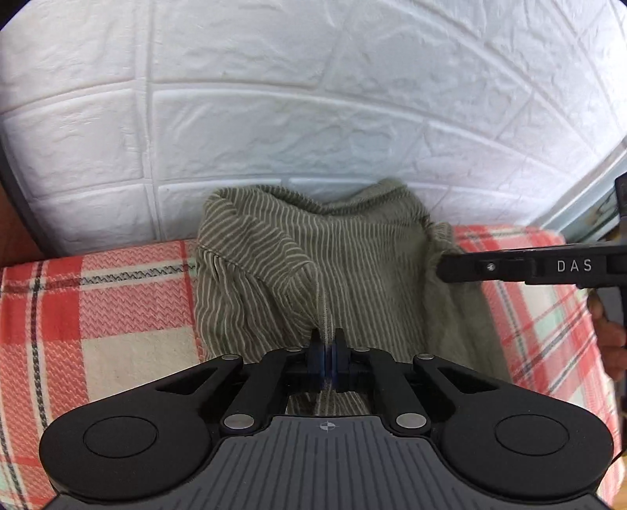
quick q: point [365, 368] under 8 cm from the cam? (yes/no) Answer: No
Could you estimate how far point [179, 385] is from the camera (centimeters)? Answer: About 7.3 cm
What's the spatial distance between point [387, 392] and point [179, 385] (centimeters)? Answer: About 6.0 cm
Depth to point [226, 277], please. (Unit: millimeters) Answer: About 159 mm
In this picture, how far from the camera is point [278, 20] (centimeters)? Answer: About 10.5 cm
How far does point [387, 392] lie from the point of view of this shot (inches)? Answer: About 2.8 in
